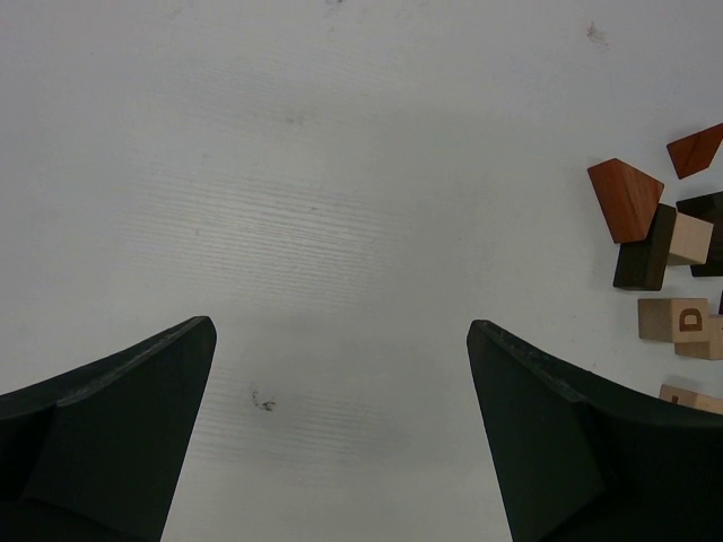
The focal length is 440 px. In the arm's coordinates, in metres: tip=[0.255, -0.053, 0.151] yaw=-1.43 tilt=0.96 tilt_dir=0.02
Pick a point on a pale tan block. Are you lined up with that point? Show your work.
Pale tan block: pixel (676, 318)
Where the gripper would land if lowered vertically: (310, 318)
Error right in the image ≈ 0.244 m
Error up in the image ≈ 0.002 m
Image right, in the arm's axes = (cos(yaw), sin(yaw)) = (cos(-1.43), sin(-1.43)) = (0.140, -0.990)
Image up, in the arm's axes = (-sin(yaw), cos(yaw)) = (0.990, 0.140)
Move = error right · image right + error up · image up = 0.244 · (0.140, -0.990) + 0.002 · (0.990, 0.140) = (0.036, -0.241) m
New position = tip + move = (0.255, -0.053) + (0.036, -0.241) = (0.291, -0.294) m
Distance to move = √(0.036² + (-0.241)²) = 0.244 m
Lined up (within 0.02 m)? 0.244 ≥ 0.02, so no
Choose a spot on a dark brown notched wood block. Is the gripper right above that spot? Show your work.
Dark brown notched wood block: pixel (691, 153)
Where the gripper would land if lowered vertically: (310, 318)
Error right in the image ≈ 0.274 m
Error up in the image ≈ 0.123 m
Image right, in the arm's axes = (cos(yaw), sin(yaw)) = (cos(-1.43), sin(-1.43)) = (0.140, -0.990)
Image up, in the arm's axes = (-sin(yaw), cos(yaw)) = (0.990, 0.140)
Move = error right · image right + error up · image up = 0.274 · (0.140, -0.990) + 0.123 · (0.990, 0.140) = (0.160, -0.254) m
New position = tip + move = (0.255, -0.053) + (0.160, -0.254) = (0.415, -0.307) m
Distance to move = √(0.160² + (-0.254)²) = 0.300 m
Lined up (within 0.02 m)? 0.300 ≥ 0.02, so no
